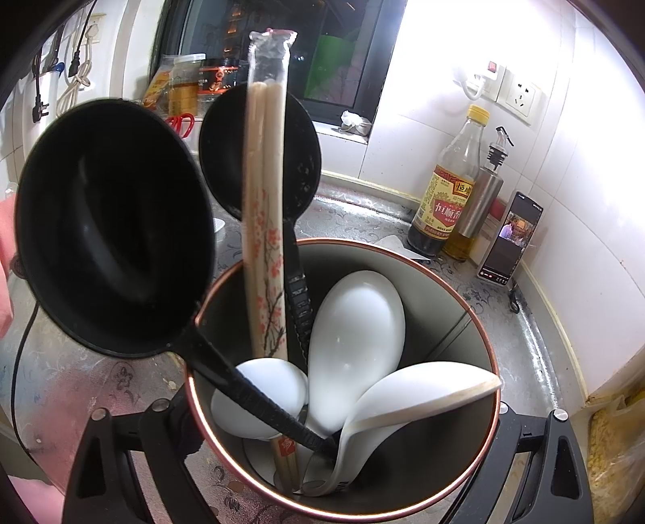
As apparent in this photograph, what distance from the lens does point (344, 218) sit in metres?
0.395

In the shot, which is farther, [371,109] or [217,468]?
[371,109]

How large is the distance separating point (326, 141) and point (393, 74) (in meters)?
0.168

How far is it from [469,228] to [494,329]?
16.9 centimetres

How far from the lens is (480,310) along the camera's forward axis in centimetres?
30.2

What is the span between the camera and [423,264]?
0.346 m

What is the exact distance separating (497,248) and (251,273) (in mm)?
391

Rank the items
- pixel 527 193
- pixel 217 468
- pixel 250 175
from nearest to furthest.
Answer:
pixel 250 175, pixel 217 468, pixel 527 193

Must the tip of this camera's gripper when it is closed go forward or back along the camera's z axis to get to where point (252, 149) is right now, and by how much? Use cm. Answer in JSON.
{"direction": "back", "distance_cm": 7.1}

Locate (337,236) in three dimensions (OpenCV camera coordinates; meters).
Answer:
(0.013, -0.066, 0.349)

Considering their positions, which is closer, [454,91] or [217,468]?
[217,468]

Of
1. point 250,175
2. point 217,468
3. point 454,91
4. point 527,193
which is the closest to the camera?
point 250,175

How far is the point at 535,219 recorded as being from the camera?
0.942 ft

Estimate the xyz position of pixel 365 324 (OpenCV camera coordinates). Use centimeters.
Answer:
(1.4, 1.5, 9.1)

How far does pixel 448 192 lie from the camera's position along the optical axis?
295mm

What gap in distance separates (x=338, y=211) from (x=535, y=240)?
36.4 centimetres

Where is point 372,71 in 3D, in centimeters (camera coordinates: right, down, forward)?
(8.6, -40.3, 34.1)

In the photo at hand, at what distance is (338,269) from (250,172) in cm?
6.0

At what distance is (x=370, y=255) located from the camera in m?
0.105

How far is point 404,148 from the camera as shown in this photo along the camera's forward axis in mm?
360

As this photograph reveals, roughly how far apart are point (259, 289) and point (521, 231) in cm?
41.1

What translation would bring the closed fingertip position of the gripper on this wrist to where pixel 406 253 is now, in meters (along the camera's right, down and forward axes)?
(0.117, -0.081, 0.229)

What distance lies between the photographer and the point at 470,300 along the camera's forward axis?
1.023 ft

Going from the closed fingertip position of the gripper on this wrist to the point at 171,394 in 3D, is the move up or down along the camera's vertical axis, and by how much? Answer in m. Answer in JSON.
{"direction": "down", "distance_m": 0.049}

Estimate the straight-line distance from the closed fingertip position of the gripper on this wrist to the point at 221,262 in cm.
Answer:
19.2

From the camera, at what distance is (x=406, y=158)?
371mm
